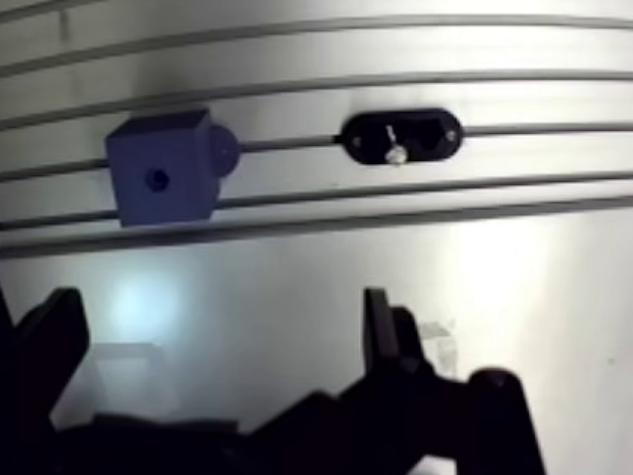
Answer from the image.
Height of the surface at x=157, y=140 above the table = 2.6 inches
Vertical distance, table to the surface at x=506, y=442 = 16.2 inches
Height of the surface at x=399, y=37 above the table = 0.0 inches
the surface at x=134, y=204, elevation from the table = 2.6 inches
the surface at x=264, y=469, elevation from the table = 16.6 inches
